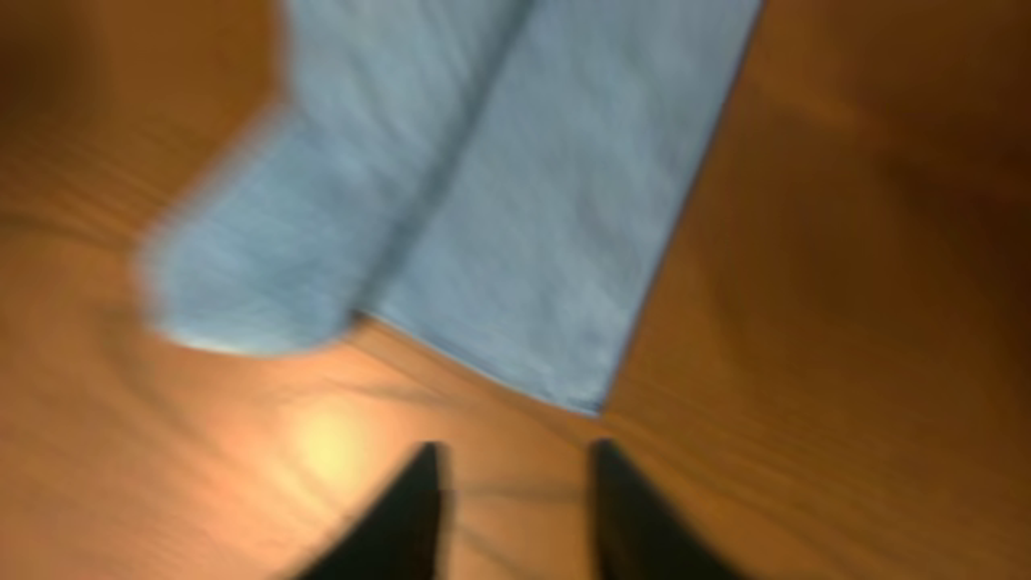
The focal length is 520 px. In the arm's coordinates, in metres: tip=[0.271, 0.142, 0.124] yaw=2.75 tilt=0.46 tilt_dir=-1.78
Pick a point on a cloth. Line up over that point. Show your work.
Cloth: at (471, 223)
Where the gripper would land: (540, 372)
Error right in the image ≈ -0.033 m
Error up in the image ≈ 0.069 m
Image right, in the arm's axes = (cos(yaw), sin(yaw)) = (cos(2.75), sin(2.75)) = (-0.924, 0.382)
Image up, in the arm's axes = (-sin(yaw), cos(yaw)) = (-0.382, -0.924)
Move = error right * image right + error up * image up = -0.033 * (-0.924, 0.382) + 0.069 * (-0.382, -0.924) = (0.004, -0.076) m
Target = tip + move = (0.271, 0.142) + (0.004, -0.076) = (0.275, 0.066) m
Length of the move = sqrt(0.004^2 + (-0.076)^2) = 0.076 m
Already lined up (within 0.02 m)? 0.076 >= 0.02, so no
